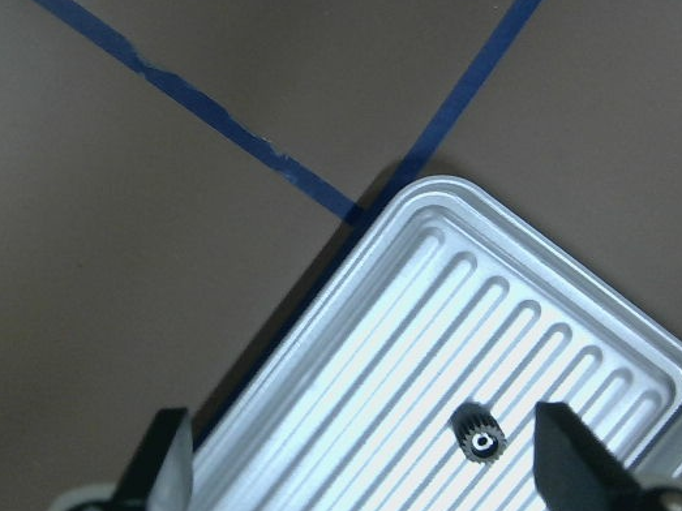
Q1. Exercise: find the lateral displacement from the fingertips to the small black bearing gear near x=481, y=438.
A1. 2.8 inches right

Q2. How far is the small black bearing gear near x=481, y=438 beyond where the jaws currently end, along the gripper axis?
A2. 5.2 inches

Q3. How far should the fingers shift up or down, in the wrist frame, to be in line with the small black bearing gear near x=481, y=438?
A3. 2.8 inches down

